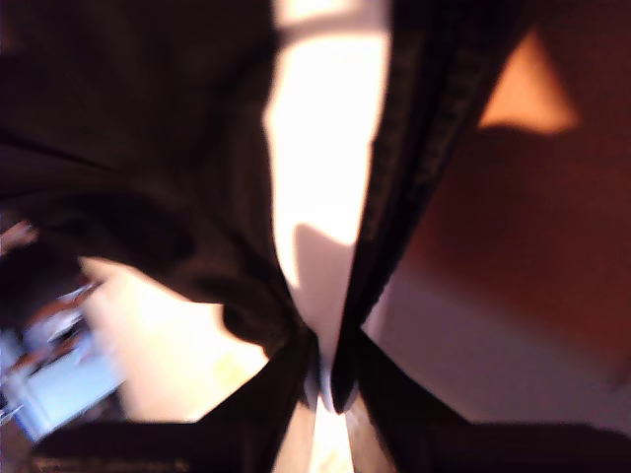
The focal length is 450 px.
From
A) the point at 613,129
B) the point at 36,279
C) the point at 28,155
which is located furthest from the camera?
the point at 36,279

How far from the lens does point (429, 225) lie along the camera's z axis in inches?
5.80

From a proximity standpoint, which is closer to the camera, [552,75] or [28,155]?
[552,75]

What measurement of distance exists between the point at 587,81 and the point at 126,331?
0.426 metres

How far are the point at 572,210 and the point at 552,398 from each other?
65 millimetres

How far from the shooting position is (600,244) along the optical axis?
113 millimetres

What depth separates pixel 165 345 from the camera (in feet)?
1.191

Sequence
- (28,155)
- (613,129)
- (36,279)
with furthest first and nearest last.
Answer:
(36,279), (28,155), (613,129)

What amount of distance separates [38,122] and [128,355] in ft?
1.000

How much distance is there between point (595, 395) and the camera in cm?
13.1

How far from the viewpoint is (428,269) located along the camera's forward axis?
156 millimetres

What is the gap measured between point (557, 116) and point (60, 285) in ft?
1.346

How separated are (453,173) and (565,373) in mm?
69

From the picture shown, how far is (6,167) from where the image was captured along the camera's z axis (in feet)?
0.714

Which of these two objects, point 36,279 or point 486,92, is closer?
point 486,92

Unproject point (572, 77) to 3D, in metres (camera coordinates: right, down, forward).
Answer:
(0.056, -0.036, 0.101)

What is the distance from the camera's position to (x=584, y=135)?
105 millimetres

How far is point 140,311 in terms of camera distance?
1.211ft

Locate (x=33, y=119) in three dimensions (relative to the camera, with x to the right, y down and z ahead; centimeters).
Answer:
(-14.1, -5.7, 22.0)

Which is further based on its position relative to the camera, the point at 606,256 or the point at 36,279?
the point at 36,279

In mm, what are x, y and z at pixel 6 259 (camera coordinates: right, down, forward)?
(-264, 20, 378)

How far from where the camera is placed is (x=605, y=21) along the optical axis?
9.3 centimetres

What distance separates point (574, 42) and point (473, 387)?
118mm
